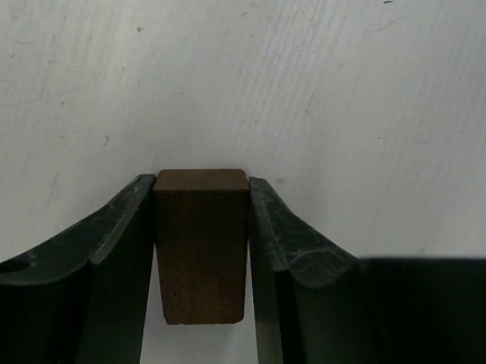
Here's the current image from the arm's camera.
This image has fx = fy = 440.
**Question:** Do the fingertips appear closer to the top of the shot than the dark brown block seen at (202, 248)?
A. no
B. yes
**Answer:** B

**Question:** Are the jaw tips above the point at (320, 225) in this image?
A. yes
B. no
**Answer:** A

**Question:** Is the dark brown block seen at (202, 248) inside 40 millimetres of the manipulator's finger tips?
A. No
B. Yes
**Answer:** B

